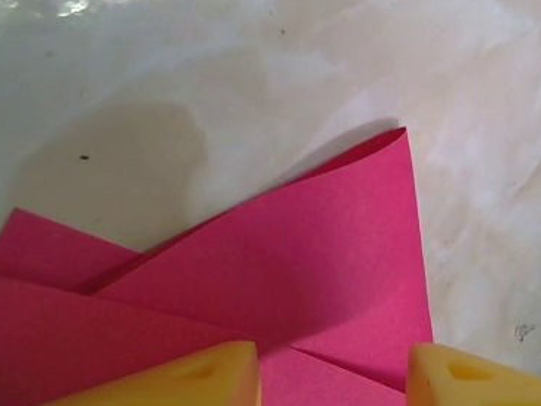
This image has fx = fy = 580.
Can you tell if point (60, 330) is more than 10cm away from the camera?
No.
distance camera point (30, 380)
Roughly 7.4cm.
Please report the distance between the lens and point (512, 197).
Roughly 13.6cm.
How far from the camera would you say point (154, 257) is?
Roughly 8.1cm.
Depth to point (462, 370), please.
Roughly 8.0cm.
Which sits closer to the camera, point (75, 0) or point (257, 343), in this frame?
Point (75, 0).
